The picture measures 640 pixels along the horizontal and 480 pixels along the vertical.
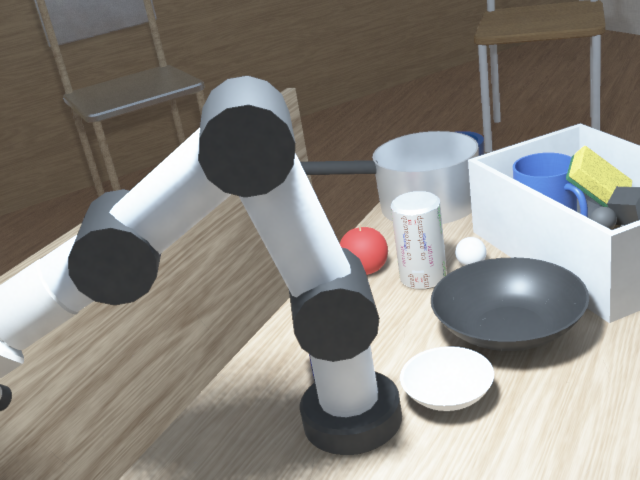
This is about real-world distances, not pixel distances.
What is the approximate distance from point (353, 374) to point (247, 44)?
9.445 feet

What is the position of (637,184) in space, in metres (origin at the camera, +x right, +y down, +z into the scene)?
(0.450, -0.079, 1.102)

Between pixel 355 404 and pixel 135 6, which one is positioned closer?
pixel 355 404

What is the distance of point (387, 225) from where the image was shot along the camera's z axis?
125.6 cm

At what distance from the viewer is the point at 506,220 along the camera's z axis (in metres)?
1.089

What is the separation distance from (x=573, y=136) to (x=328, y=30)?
2.602 m

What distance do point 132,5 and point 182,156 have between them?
2469 millimetres

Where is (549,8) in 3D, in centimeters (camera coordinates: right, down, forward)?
(86.4, -87.2, 293.1)

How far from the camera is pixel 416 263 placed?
104.8cm

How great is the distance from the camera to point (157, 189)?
2.313 ft

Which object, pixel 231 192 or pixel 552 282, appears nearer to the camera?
pixel 231 192

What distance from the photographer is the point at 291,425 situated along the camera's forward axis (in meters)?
0.865

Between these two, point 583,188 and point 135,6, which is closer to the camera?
point 583,188

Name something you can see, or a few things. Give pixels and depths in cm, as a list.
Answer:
- pot (416, 158): 135.2 cm

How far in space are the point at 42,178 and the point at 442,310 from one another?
263.3 centimetres

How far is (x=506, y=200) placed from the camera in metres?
1.072

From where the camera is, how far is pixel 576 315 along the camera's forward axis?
0.912 metres

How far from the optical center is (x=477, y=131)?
3.194 metres
